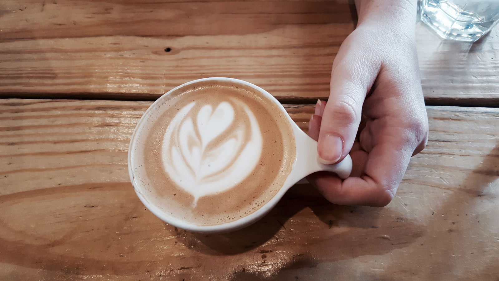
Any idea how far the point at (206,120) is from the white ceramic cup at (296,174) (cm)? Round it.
7
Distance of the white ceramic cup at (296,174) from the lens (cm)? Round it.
19
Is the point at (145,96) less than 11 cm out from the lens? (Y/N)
N
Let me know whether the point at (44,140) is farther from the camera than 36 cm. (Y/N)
N
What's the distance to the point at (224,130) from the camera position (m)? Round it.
0.21
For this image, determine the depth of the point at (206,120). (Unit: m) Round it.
0.22
